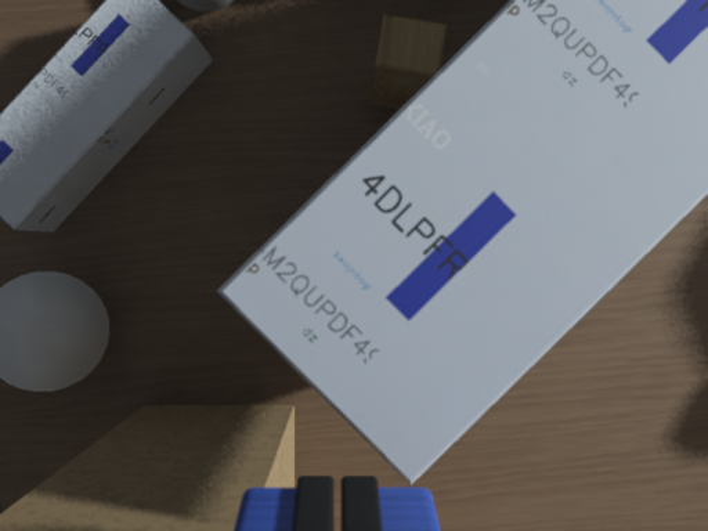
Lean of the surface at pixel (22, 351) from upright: 78°
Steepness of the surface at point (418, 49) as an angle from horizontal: 0°
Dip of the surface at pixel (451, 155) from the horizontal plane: 0°
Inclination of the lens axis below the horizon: 89°
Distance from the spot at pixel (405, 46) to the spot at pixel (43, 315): 136 millimetres
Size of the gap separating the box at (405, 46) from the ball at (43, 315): 115 millimetres
